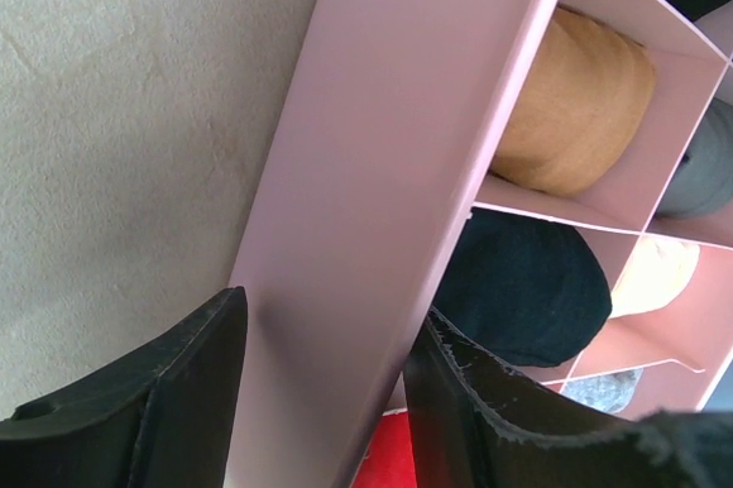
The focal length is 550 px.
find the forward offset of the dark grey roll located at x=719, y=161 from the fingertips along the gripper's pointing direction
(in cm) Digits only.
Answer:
8.1
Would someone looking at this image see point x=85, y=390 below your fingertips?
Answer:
yes
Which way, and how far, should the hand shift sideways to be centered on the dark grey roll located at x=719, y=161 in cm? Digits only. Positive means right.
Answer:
+15.8
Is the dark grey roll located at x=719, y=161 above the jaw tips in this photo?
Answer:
yes
